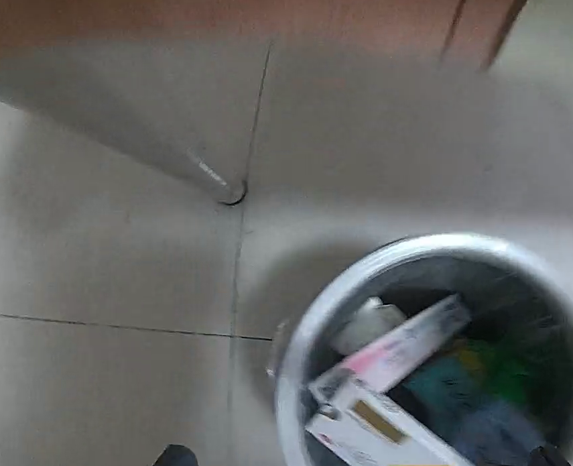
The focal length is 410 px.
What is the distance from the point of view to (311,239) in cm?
55.2

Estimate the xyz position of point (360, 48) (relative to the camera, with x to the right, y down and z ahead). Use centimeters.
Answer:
(9.9, -29.0, 58.0)

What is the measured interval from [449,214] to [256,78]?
0.350 m

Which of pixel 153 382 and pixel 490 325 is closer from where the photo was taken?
pixel 490 325

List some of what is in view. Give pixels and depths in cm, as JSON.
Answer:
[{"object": "round white trash bin", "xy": [289, 418], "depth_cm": 28.8}]

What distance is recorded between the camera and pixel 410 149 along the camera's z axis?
54.7 cm

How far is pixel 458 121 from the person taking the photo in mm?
542

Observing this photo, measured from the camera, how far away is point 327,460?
0.995 feet

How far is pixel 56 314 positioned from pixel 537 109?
0.830 metres

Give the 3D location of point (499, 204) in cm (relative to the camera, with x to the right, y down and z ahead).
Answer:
(29.4, -5.1, 52.0)

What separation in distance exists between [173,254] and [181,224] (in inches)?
1.73

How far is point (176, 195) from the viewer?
594 mm

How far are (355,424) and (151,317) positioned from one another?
1.264 ft

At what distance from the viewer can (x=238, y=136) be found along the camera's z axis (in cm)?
58.7

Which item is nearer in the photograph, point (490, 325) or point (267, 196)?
point (490, 325)

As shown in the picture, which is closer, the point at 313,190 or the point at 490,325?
the point at 490,325

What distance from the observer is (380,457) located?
28.2 centimetres

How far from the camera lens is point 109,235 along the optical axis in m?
0.604
